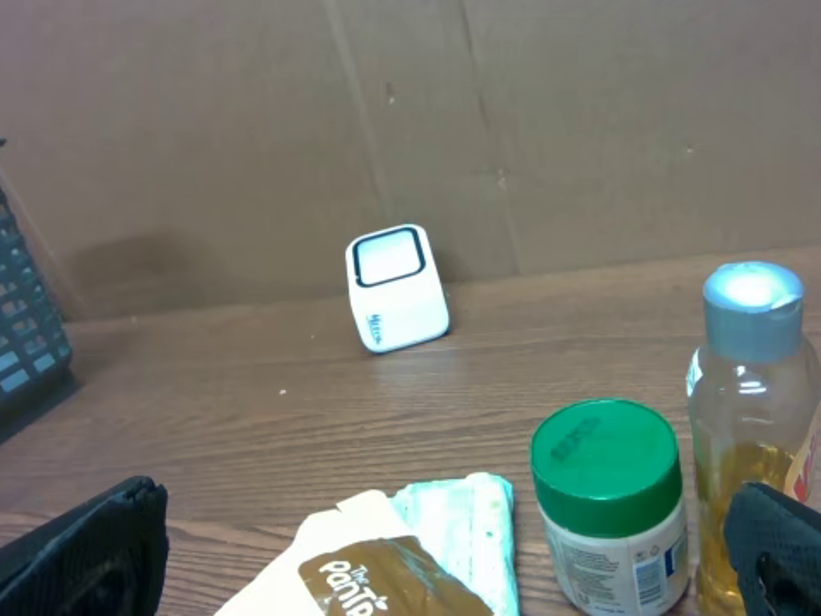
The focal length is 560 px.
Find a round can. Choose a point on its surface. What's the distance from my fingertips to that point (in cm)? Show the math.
Where the fingertips would meet: pixel (462, 509), depth ≈ 9.5 cm
Round can: pixel (602, 447), depth ≈ 24.5 cm
Ahead = object depth - fingertip depth = 24.5 - 9.5 = 15.0 cm
Right of the fingertips ≈ 6.2 cm
Down from the fingertips ≈ 2.8 cm
Straight-line distance = sqrt(ahead^2 + right^2 + down^2) = sqrt(15.0^2 + 6.2^2 + 2.8^2) = 16.5 cm
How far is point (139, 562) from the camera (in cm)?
8.6
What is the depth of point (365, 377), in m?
0.519
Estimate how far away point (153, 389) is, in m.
0.606
